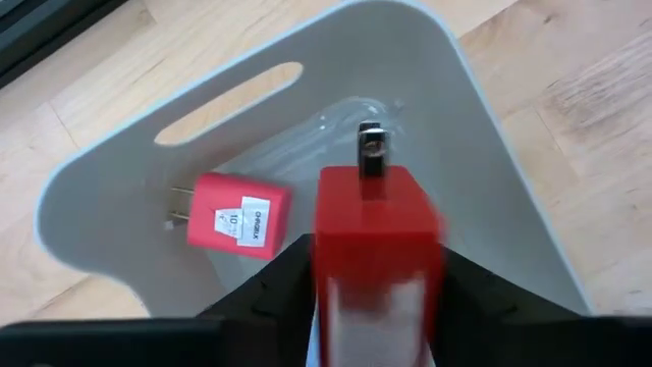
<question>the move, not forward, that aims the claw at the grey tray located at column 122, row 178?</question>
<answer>Correction is 78 millimetres to the left and 21 millimetres up.</answer>
